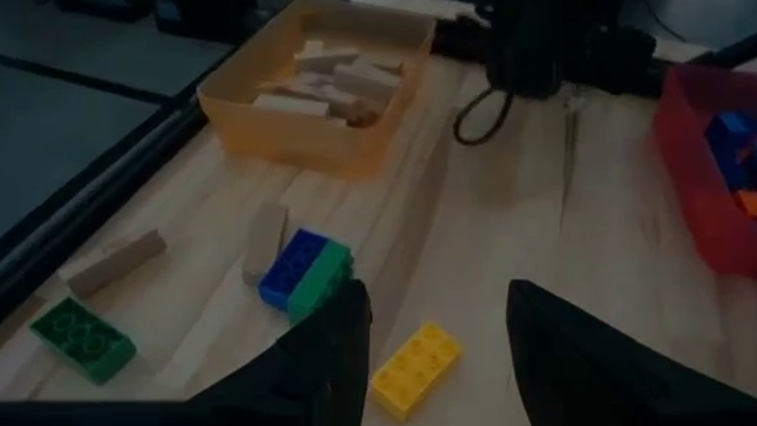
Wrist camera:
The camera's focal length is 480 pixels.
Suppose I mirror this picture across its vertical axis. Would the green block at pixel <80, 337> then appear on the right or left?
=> right
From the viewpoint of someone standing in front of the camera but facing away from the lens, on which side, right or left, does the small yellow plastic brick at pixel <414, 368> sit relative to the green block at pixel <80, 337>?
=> right
